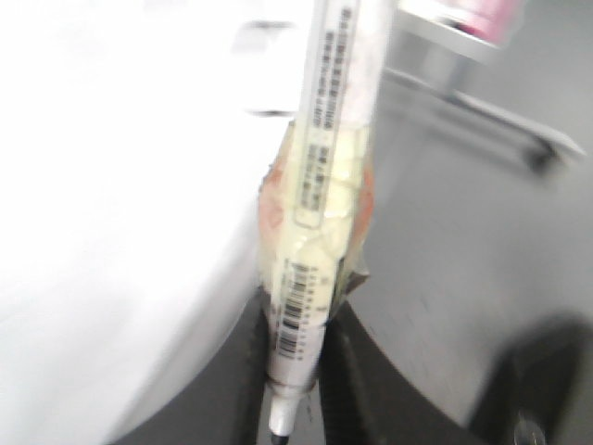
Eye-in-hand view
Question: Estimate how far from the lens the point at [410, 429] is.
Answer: Approximately 0.065 metres.

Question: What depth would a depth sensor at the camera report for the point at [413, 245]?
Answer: I'd estimate 1.097 metres.

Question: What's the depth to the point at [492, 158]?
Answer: 1.162 metres, roughly.

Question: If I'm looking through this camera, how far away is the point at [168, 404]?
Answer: Its depth is about 0.069 metres.

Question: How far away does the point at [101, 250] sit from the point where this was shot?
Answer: I'd estimate 0.192 metres.

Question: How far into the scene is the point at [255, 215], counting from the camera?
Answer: Around 0.240 metres.

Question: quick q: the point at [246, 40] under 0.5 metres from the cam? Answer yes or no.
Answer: yes

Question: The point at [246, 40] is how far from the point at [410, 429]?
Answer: Looks like 0.191 metres.

